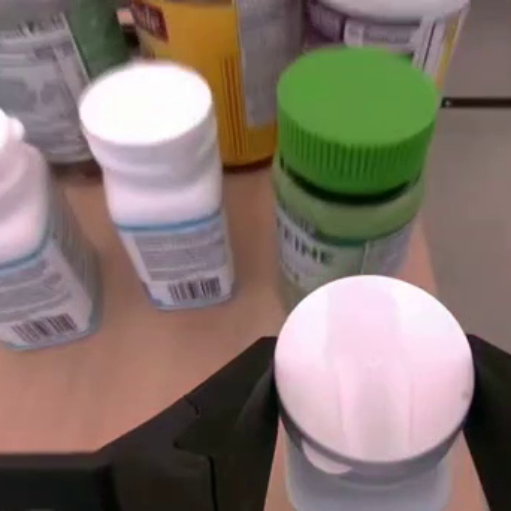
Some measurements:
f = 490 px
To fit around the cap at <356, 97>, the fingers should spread 40 mm.
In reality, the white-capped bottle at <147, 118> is 36 mm wide.
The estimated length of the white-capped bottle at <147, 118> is 93 mm.
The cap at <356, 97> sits 129 mm from the camera.
